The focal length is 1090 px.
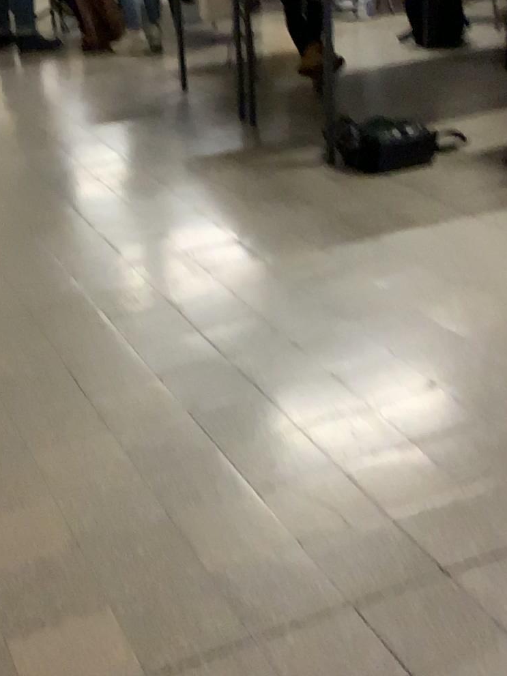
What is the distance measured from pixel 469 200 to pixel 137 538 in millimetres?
2208

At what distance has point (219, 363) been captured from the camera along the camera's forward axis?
2.91 metres

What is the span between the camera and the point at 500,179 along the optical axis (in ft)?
13.7

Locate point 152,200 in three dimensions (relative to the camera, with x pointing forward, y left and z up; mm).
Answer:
(4151, 388, 528)

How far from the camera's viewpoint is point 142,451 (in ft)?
8.35

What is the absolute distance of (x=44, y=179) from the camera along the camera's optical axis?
446cm

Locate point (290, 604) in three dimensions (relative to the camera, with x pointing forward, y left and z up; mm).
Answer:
(2058, -67, -489)

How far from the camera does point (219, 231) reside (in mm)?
3824

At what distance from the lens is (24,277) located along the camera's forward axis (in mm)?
3538

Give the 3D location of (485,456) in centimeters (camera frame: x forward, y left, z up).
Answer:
(247, -51, -26)

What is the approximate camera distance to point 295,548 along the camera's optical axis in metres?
2.21

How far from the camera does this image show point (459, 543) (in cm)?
220

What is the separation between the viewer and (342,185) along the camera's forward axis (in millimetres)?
4204
